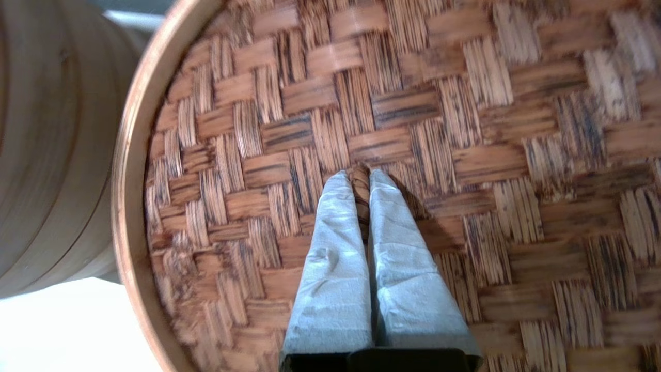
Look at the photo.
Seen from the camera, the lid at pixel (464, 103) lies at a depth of 15 centimeters.
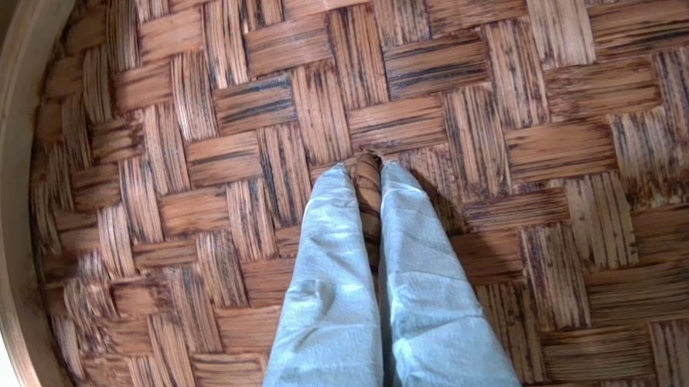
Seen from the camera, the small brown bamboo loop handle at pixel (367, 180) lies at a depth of 15 centimeters.
